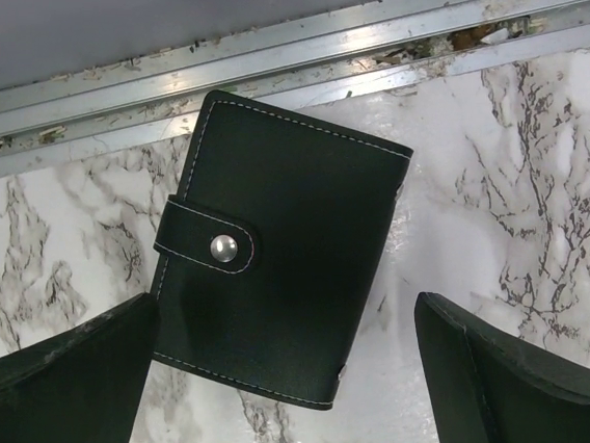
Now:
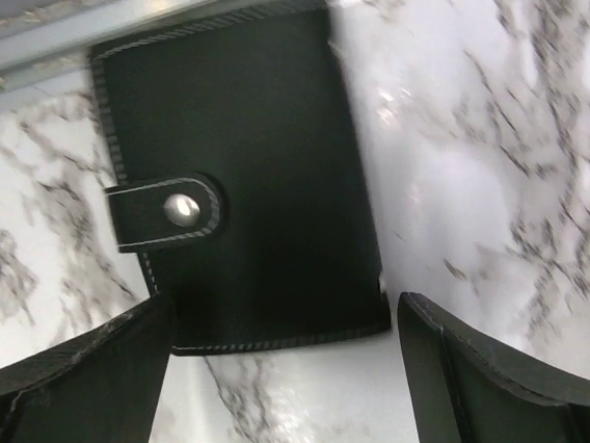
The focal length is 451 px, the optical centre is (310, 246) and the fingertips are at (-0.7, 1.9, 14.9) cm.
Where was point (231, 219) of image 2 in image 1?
[258, 267]
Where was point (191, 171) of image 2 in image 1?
[239, 221]
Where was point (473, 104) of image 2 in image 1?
[470, 177]
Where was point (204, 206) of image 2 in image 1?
[241, 251]
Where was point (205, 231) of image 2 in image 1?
[235, 270]
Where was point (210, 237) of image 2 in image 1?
[236, 276]
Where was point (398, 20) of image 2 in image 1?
[412, 108]
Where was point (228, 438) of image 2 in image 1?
out of view
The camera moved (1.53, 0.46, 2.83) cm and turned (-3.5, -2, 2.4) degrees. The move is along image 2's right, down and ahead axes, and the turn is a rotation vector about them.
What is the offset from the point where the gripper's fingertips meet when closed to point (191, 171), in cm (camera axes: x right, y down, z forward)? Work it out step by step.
Match in image 1: (239, 221)
Lens distortion: small
With the camera's turn undone = (239, 221) rotated by (3.5, 2, -2.4) degrees = (253, 196)
Parallax in x = 253 − 191 = 62 px
Pixels from centre = 253 − 310 = -57 px
Depth = (focal length × move right − pixels from centre × move ahead) / parallax = (451 × 1.53 − (-57) × 2.83) / 62 = (690.03 − (-161.31)) / 62 = 851.34 / 62 = 13.7 cm
Right of the camera = (x − centre x) × depth / focal length = (191 − 310) × 13.7 / 451 = -3.6 cm
Down from the camera = (y − centre y) × depth / focal length = (171 − 246) × 13.7 / 451 = -2.3 cm
Offset = (right, down, depth) − fingertips = (-3.6, -2.3, 13.7) − (-0.7, 1.9, 14.9) = (-2.9, -4.2, -1.2) cm
Between the fingers? no
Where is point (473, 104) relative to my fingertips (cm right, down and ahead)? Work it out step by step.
Match in image 1: (470, 177)
Lens distortion: small
With the camera's turn undone = (470, 177) rotated by (3.5, 2, -2.4) degrees = (486, 140)
Parallax in y = 140 − 104 = 36 px
Pixels from centre = 140 − 246 = -106 px
Depth = (focal length × move down − pixels from centre × move ahead) / parallax = (451 × 0.46 − (-106) × 2.83) / 36 = (207.46 − (-299.98)) / 36 = 507.44 / 36 = 14.1 cm
Right of the camera = (x − centre x) × depth / focal length = (473 − 310) × 14.1 / 451 = 5.1 cm
Down from the camera = (y − centre y) × depth / focal length = (104 − 246) × 14.1 / 451 = -4.4 cm
Offset = (right, down, depth) − fingertips = (5.1, -4.4, 14.1) − (-0.7, 1.9, 14.9) = (5.8, -6.3, -0.8) cm
Between the fingers? no
